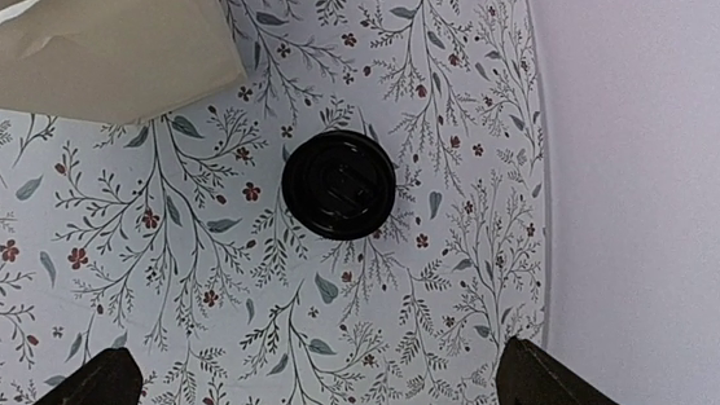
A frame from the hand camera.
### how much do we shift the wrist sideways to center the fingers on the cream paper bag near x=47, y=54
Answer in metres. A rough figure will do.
Looks like 0.12 m to the left.

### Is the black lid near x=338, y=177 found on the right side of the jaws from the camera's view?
Yes

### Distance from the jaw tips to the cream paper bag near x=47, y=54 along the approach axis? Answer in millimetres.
109 mm from the fingertips.

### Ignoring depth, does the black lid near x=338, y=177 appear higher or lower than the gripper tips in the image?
In the image, the black lid near x=338, y=177 appears higher than the gripper tips.

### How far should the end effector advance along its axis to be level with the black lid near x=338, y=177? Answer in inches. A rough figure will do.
The black lid near x=338, y=177 is 10 in ahead.

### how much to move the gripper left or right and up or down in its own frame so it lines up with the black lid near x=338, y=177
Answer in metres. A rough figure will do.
You'd move 0.02 m to the right and 0.09 m down.

